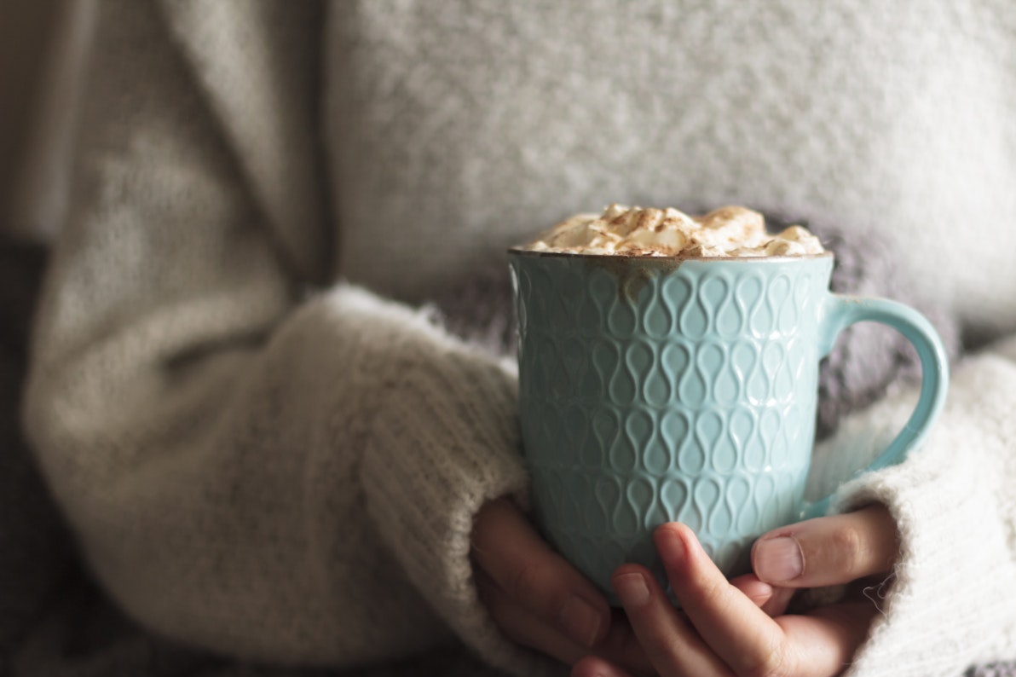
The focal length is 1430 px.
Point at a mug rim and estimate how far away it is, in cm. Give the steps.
Pixel: (660, 259)
Edges: (507, 251), (834, 254)
Size in pixels = √((834 - 507)² + (254 - 251)²) = 327 px
Actual size ≈ 8.8 cm
Depth = focal length × actual size / size in pixels = 1430 × 8.8 / 327 = 38.5 cm
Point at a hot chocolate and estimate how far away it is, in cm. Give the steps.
Pixel: (674, 234)
Edges: (527, 245), (816, 237)
Size in pixels = √((816 - 527)² + (245 - 237)²) = 289 px
Actual size ≈ 8.2 cm
Depth = focal length × actual size / size in pixels = 1430 × 8.2 / 289 = 40.6 cm
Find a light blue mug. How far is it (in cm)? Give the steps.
Pixel: (681, 396)
Edges: (523, 433), (939, 341)
Size in pixels = √((939 - 523)² + (433 - 341)²) = 426 px
Actual size ≈ 12.0 cm
Depth = focal length × actual size / size in pixels = 1430 × 12.0 / 426 = 40.3 cm
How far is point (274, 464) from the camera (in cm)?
54.4
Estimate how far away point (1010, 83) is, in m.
0.58
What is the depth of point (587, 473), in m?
0.41
